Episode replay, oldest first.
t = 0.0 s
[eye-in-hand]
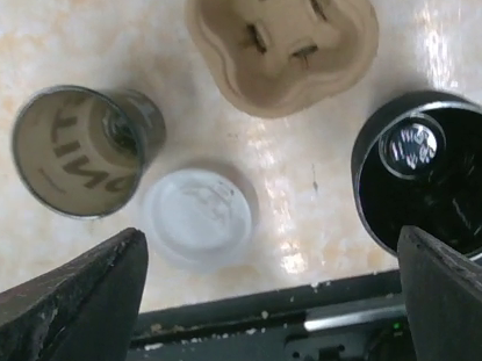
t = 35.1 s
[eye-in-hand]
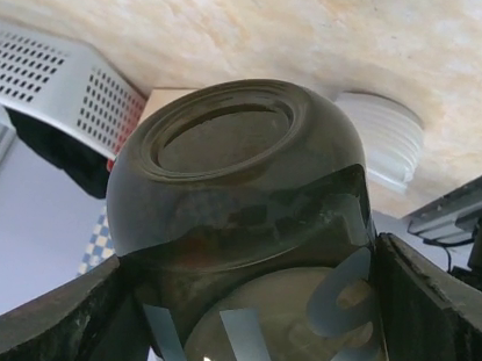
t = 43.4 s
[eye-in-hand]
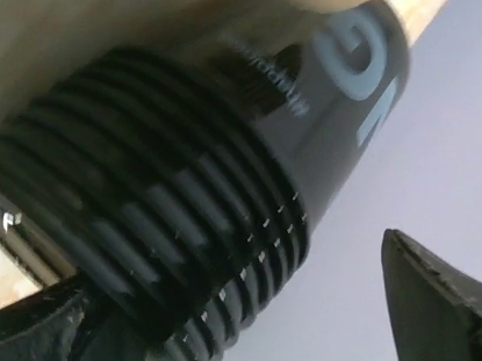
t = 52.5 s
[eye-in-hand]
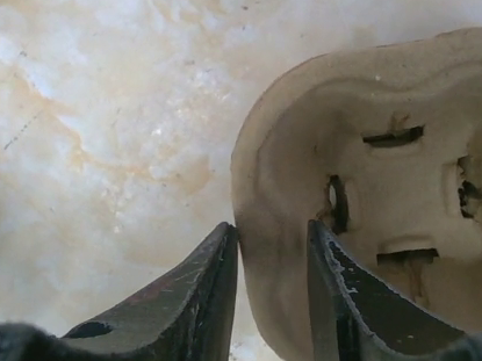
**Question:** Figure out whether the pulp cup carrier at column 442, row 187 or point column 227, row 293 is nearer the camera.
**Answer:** point column 227, row 293

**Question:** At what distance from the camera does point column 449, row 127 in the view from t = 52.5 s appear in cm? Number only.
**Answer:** 16.8

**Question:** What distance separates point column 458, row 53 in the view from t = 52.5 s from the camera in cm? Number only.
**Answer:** 13.0

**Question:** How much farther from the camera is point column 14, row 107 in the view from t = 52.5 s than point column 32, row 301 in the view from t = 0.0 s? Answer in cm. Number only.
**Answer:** 14.1

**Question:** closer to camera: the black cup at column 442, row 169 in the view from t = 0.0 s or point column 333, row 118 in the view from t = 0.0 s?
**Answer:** black cup at column 442, row 169 in the view from t = 0.0 s

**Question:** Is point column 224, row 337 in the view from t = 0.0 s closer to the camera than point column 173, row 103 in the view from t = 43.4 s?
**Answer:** No

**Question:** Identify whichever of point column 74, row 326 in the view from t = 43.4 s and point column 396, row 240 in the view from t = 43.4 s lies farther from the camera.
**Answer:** point column 396, row 240 in the view from t = 43.4 s

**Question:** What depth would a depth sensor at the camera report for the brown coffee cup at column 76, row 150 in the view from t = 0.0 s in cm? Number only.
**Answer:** 39.6

